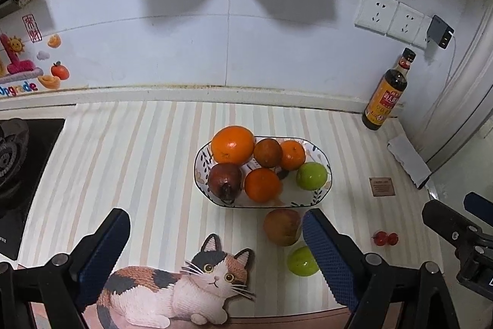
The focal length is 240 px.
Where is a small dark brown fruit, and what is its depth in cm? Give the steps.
Pixel: (224, 177)
Opposite edges: (223, 200), (225, 163)
Size in pixels = √((225 - 223)² + (200 - 163)²) = 37 px
True size ≈ 6.4 cm
Depth = focal length · true size / size in pixels = 240 · 6.4 / 37 = 41.5 cm
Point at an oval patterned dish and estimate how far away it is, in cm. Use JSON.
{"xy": [292, 196], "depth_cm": 42.7}
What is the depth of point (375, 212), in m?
0.40
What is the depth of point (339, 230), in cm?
38.9
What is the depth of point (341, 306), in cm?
30.0
